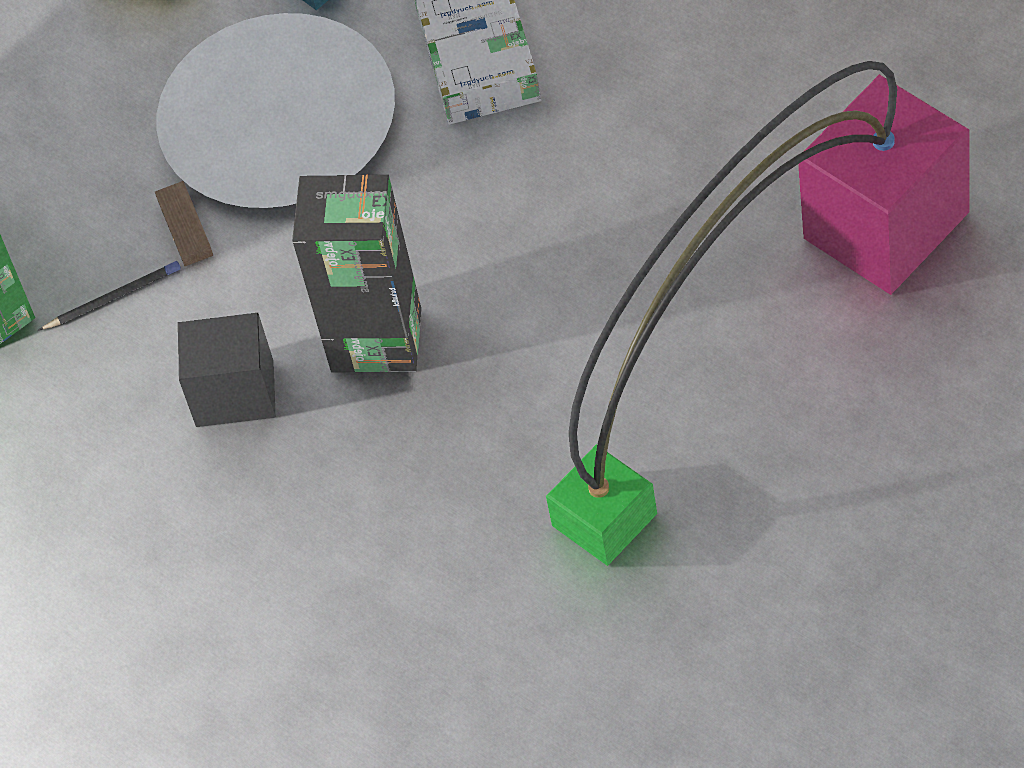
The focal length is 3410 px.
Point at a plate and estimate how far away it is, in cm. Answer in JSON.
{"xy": [274, 108], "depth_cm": 305.0}
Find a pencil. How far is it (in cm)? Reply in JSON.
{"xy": [113, 295], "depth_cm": 295.7}
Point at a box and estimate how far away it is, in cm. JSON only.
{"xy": [357, 272], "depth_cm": 276.4}
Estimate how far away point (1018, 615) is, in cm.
270.3
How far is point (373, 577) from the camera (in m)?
2.787
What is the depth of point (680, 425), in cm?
283.1
